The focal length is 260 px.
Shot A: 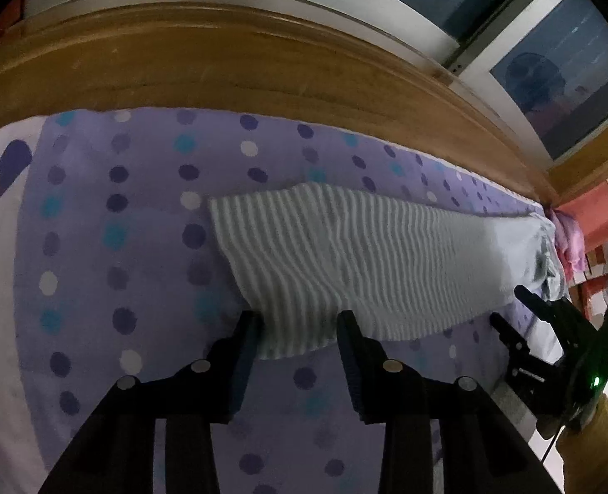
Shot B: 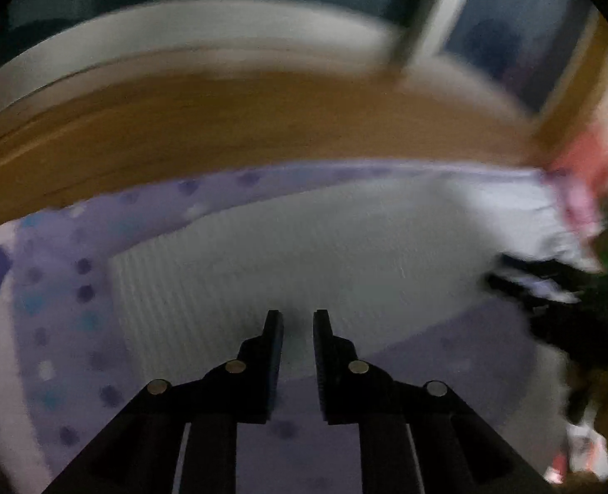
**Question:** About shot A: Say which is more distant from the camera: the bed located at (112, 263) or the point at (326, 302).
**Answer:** The point at (326, 302).

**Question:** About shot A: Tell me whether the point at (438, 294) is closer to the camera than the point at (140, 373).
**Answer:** no

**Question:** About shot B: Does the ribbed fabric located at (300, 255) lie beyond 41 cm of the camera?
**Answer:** no

